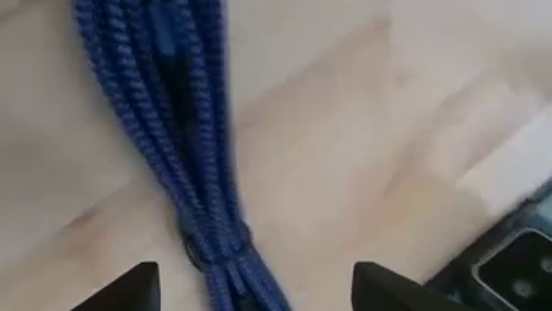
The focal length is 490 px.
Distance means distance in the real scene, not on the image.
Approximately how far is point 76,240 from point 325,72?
0.082 m

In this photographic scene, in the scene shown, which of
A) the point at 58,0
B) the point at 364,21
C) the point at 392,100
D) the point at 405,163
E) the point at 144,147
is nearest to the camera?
the point at 58,0

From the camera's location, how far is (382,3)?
0.147 m

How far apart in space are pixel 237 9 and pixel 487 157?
0.153 m

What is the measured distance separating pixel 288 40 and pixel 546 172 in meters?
0.204

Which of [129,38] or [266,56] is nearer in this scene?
[129,38]

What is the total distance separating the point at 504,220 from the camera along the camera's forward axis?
0.254m

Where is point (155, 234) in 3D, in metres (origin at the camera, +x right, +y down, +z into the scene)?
(-0.034, 0.022, 0.133)

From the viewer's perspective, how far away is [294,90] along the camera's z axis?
141 millimetres

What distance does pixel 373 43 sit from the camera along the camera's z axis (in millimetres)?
151

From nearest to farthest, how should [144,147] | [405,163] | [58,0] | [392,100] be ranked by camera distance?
[58,0]
[144,147]
[392,100]
[405,163]

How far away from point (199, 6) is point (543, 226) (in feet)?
0.699

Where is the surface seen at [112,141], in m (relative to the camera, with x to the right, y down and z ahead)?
(-0.038, -0.003, 0.112)

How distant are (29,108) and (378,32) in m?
0.099

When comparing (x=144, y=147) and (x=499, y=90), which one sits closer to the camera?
(x=144, y=147)

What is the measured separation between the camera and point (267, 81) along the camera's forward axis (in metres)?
0.133

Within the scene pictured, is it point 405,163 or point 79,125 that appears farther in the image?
point 405,163

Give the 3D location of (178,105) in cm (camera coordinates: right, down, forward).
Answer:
(-2.3, -1.2, 11.4)

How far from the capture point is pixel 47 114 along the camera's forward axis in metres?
0.100

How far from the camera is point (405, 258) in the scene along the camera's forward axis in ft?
0.752

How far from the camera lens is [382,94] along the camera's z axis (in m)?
0.165

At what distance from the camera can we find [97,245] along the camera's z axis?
0.401ft
